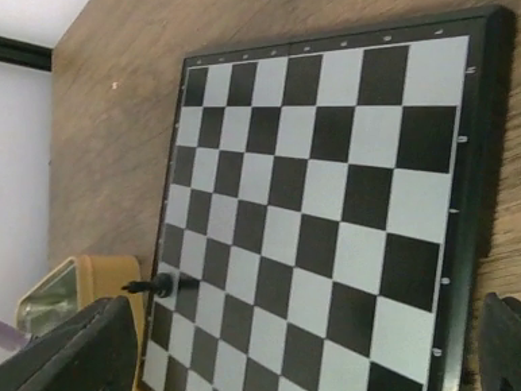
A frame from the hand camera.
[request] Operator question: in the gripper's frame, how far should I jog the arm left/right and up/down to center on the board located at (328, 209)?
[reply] Right: 0.013 metres, down: 0.086 metres.
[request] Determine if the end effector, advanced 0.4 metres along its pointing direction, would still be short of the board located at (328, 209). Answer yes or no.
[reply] No.
